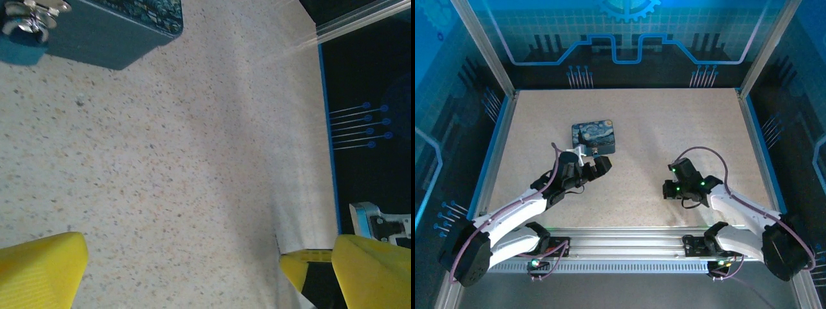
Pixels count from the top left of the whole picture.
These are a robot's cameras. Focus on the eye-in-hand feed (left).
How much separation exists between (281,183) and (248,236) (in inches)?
5.22

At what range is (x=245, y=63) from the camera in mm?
393

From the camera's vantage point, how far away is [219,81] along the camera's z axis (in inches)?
13.11

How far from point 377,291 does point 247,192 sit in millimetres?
280

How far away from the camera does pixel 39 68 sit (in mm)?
173

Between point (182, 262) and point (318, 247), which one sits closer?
point (182, 262)

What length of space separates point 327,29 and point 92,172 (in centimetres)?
81.9

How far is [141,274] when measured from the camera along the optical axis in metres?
0.211

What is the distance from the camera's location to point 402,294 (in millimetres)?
62

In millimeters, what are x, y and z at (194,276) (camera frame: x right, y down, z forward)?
(-12, 125, 256)

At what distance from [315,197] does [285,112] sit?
207 millimetres

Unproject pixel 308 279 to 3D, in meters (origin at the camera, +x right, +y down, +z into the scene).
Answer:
(0.114, 0.138, 0.273)

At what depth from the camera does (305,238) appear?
0.480 metres

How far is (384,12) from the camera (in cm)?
66.8

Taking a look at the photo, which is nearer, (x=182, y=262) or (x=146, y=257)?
(x=146, y=257)

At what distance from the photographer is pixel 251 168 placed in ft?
1.199

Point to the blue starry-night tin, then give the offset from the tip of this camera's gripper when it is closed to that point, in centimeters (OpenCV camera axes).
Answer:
[122,35], offset (-5.6, -11.2, 7.0)

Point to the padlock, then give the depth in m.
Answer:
(24,21), 0.133 m

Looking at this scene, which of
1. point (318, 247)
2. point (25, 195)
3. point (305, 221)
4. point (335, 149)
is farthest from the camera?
point (335, 149)
